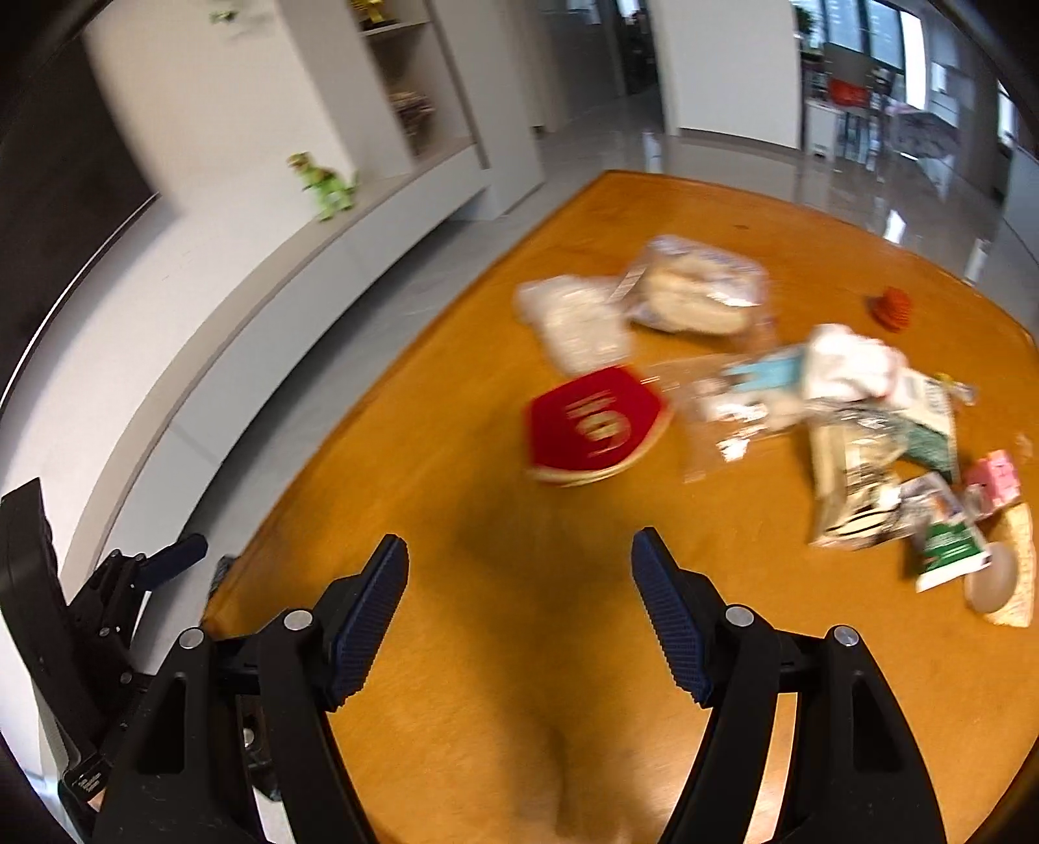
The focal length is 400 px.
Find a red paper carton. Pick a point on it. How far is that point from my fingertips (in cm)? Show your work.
Where the fingertips would meet: pixel (522, 547), depth ~ 12.9 cm
Red paper carton: pixel (595, 422), depth ~ 22.9 cm
Forward = object depth - fingertip depth = 22.9 - 12.9 = 10.0 cm
Right of the fingertips ~ 4.3 cm
Down from the fingertips ~ -4.5 cm
Straight-line distance = sqrt(forward**2 + right**2 + down**2) = sqrt(10.0**2 + 4.3**2 + (-4.5)**2) = 11.8 cm
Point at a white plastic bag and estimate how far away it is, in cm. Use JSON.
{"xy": [575, 322], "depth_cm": 27.9}
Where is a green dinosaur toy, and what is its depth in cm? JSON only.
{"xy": [325, 186], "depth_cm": 88.4}
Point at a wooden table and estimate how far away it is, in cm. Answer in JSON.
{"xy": [455, 507], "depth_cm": 25.8}
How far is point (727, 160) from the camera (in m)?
1.506
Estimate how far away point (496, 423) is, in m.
0.288
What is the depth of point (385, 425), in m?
0.313
